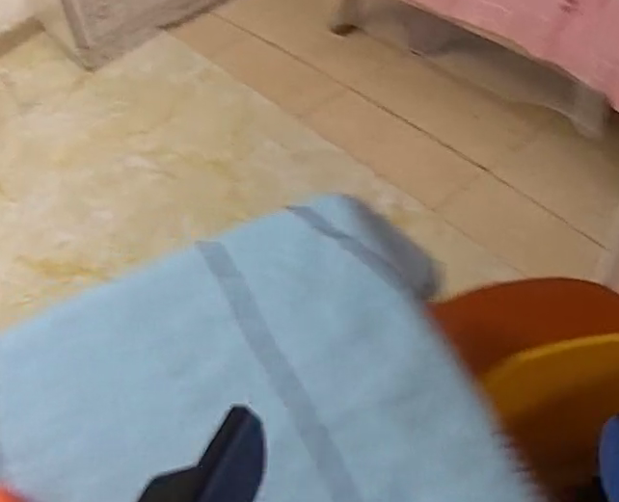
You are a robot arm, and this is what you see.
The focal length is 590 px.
How far does the spot at x=309, y=102 lie from the point of view of this shot? (Unit: feet) Format: JSON
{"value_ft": 5.4}
Need depth of the spot at x=356, y=135 from the camera. (Unit: feet) Format: JSON
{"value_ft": 5.0}
How far is the spot at x=88, y=180 from where the picture was taken? (Unit: feet) Format: JSON
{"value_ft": 5.2}
